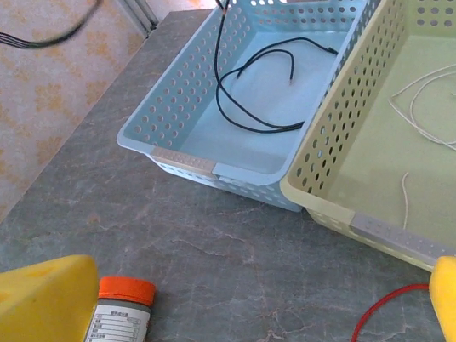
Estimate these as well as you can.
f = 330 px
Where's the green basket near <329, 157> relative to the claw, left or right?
Right

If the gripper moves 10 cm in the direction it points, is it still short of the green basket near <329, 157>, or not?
Yes

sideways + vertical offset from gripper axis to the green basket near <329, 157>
Right 6.1 cm, down 7.3 cm

